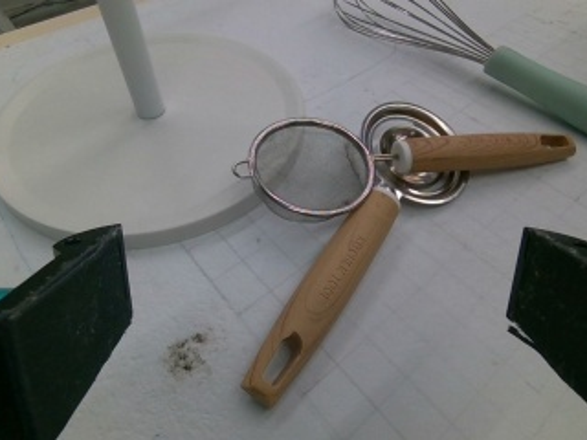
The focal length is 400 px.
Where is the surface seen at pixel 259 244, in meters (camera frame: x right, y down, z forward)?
(-0.019, 0.013, 0.216)

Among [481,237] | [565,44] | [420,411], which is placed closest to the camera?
[420,411]

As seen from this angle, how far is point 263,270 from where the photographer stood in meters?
0.205

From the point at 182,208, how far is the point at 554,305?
17.6cm

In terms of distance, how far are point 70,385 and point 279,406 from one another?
0.373 ft

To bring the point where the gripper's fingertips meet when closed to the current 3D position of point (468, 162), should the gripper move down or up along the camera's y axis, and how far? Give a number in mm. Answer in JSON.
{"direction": "up", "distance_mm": 39}

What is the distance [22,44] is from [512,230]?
0.413 meters

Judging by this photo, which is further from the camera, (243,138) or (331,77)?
(331,77)

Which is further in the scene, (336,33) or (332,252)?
(336,33)

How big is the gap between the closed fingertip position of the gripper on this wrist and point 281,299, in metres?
0.090

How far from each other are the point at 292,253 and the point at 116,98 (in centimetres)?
17.3

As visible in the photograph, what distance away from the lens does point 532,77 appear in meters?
0.285

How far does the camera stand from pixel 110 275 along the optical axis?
83mm

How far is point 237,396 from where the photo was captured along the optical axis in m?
0.167

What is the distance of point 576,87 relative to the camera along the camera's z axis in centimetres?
27.4

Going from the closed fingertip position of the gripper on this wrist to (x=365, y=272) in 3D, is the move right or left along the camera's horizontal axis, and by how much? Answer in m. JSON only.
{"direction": "right", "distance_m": 0.029}

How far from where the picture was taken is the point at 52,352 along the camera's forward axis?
63 millimetres

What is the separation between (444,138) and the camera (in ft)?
0.766

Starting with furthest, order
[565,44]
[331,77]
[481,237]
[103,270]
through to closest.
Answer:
[565,44]
[331,77]
[481,237]
[103,270]

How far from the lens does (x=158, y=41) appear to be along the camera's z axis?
32.1 centimetres

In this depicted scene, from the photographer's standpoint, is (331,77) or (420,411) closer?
(420,411)

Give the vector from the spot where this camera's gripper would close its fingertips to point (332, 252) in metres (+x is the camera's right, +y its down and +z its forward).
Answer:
(0.012, 0.009, 0.079)

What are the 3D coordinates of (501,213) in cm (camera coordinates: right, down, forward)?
(12.0, -0.4, 23.4)

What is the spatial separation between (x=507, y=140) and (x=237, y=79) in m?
0.185

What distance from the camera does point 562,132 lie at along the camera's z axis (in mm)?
280

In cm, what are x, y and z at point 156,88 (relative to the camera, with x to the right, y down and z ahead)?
(-8.8, -8.5, 25.2)

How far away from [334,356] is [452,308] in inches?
2.49
